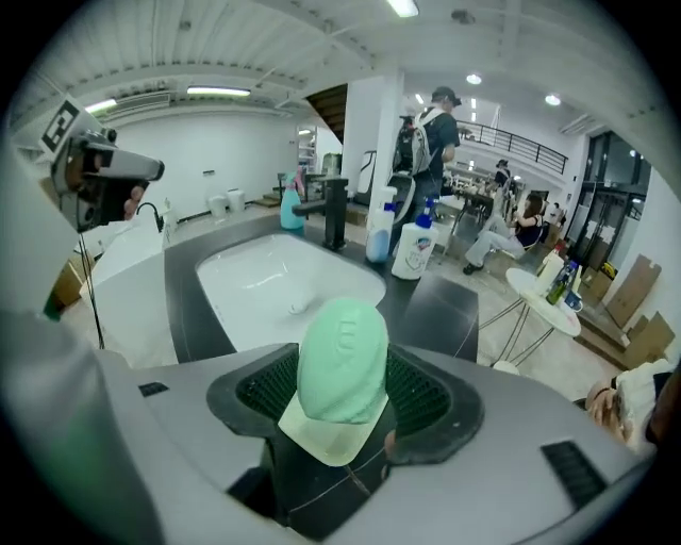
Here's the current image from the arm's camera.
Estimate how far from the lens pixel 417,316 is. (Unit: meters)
Maybe 0.260 meters.

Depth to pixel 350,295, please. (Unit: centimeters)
Maybe 29.9 centimeters.

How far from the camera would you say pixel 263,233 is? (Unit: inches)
Maybe 20.0 inches.

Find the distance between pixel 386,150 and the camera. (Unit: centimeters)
Somewhere near 198.2 centimeters.

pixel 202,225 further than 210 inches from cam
no

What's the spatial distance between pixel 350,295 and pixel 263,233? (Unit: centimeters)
Around 38.9 centimeters, point to point.

